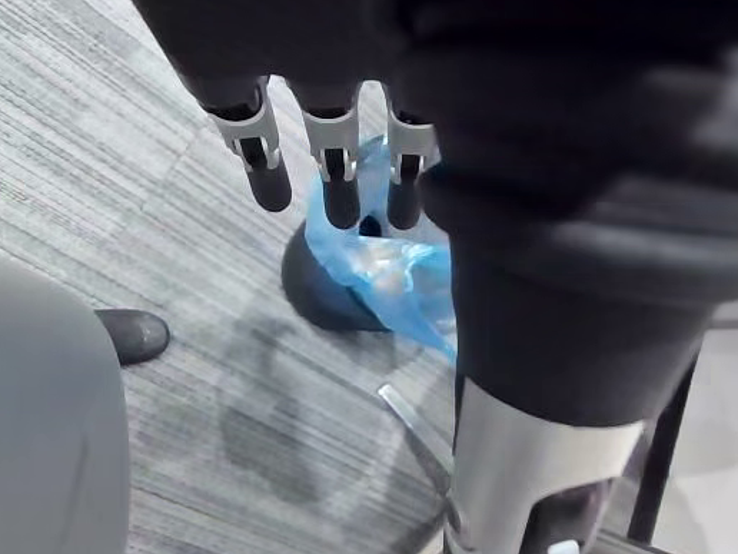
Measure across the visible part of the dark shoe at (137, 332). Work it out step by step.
Physical span: about 6.3 cm
Opposite edges: (126, 309), (150, 358)
Span in the image = sqrt((150 - 126)^2 + (358 - 309)^2) = 55 px
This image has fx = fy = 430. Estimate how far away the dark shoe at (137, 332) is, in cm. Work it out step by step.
Distance = focal length * physical span / span in the image = 430 * 6.3 / 55 = 49.3 cm
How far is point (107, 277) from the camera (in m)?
0.51
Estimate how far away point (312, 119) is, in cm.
13.0
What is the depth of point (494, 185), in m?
0.06
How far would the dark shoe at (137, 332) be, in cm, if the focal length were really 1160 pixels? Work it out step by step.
Distance = focal length * physical span / span in the image = 1160 * 6.3 / 55 = 132.9 cm
